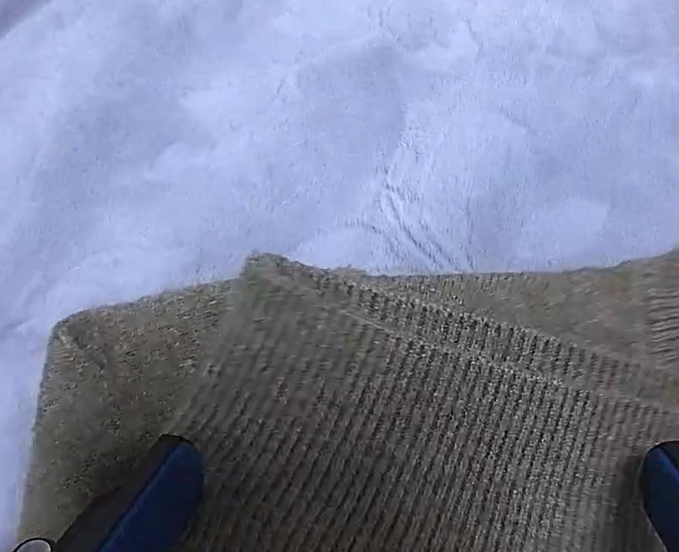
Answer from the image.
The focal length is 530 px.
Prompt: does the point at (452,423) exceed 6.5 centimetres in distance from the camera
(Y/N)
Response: Y

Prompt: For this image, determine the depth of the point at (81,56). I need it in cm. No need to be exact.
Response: Approximately 15 centimetres

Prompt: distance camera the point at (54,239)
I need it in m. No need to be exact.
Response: Approximately 0.13 metres

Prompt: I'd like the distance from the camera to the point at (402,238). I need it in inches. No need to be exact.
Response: Approximately 5 inches

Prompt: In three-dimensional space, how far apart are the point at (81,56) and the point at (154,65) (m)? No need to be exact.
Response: Approximately 0.03 metres

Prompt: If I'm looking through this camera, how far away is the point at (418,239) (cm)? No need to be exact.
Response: Approximately 13 centimetres

